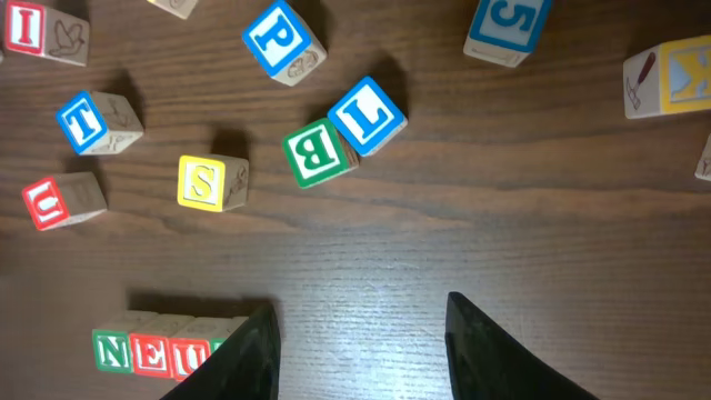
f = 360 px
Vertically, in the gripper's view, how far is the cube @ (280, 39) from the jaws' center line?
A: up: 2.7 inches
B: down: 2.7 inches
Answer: A
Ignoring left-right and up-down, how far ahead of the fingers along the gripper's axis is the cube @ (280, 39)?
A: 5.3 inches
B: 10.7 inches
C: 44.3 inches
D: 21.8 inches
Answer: A
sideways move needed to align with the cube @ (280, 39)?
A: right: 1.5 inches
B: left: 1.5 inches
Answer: B
